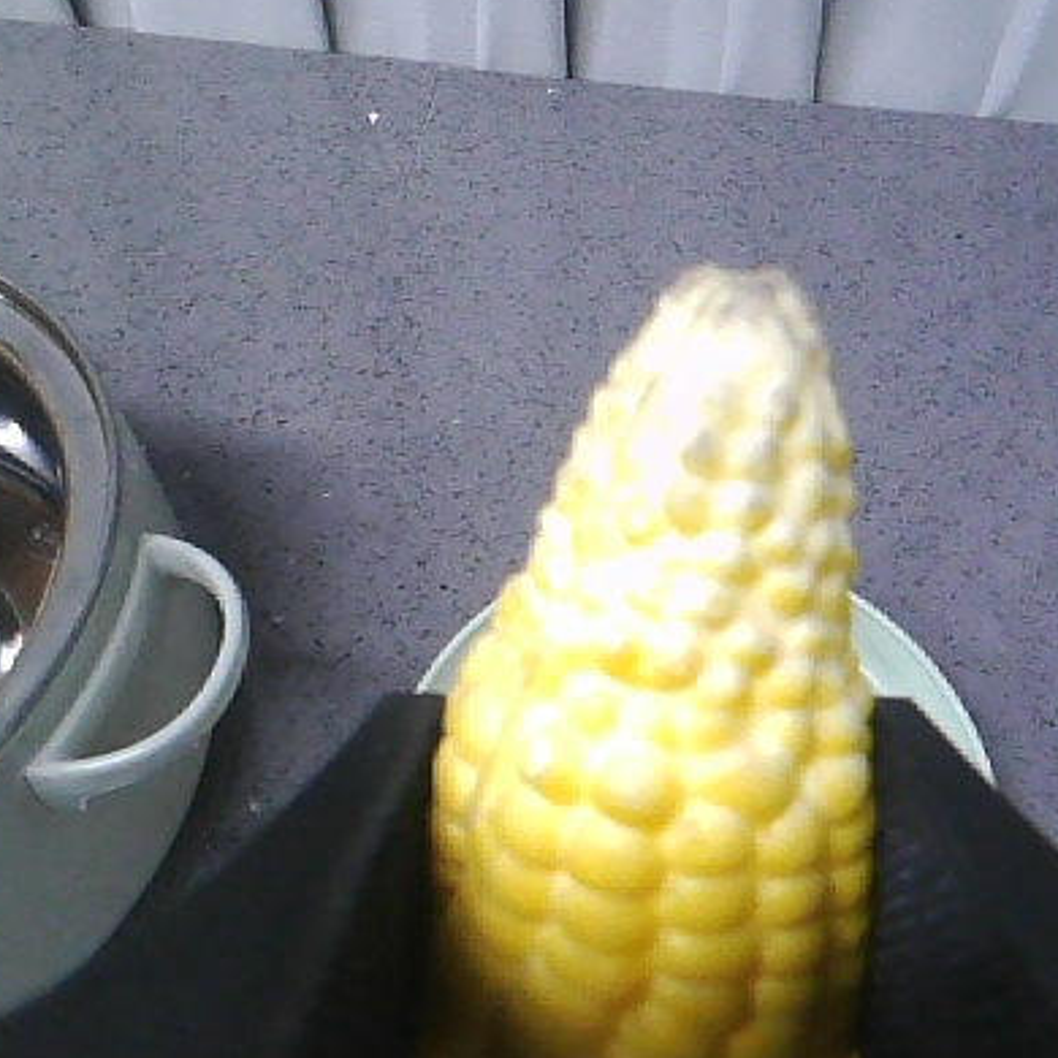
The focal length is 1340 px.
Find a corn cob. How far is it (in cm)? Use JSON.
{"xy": [665, 665], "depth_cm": 10.0}
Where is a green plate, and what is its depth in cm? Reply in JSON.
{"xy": [907, 676], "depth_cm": 46.3}
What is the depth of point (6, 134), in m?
0.65
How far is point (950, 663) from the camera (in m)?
0.49
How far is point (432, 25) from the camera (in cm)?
69.1
